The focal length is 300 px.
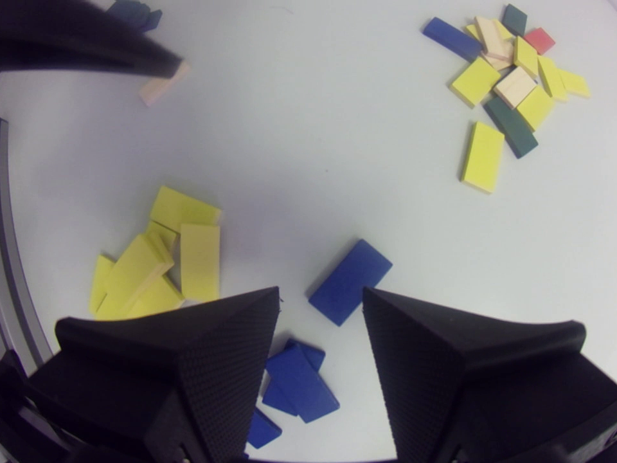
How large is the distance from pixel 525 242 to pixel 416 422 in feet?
0.429

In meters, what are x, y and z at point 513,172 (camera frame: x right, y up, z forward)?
(0.127, 0.036, 0.148)

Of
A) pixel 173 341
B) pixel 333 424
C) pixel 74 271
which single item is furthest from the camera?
pixel 74 271

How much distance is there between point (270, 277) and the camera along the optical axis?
0.153m

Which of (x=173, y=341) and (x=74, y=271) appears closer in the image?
(x=173, y=341)

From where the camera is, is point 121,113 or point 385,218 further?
point 121,113

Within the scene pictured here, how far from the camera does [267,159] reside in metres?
0.159

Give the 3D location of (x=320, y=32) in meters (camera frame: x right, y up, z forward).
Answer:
(0.006, 0.135, 0.167)

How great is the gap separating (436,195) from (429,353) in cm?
10.4

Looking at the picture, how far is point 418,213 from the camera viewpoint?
0.151m

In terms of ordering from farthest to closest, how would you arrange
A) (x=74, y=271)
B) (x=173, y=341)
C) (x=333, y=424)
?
(x=74, y=271) → (x=333, y=424) → (x=173, y=341)

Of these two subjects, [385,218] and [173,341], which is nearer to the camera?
[173,341]

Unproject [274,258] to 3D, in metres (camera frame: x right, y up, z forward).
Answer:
(-0.018, -0.014, 0.154)

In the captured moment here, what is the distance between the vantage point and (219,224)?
0.158 m

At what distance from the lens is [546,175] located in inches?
5.75

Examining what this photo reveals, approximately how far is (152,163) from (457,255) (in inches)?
7.50

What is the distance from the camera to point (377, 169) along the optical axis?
0.155 metres

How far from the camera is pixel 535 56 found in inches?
5.78

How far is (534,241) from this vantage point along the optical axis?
5.64 inches

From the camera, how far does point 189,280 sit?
148 mm

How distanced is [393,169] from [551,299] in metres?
0.137

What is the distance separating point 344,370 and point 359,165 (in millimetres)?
112

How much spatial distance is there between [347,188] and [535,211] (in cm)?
12.3
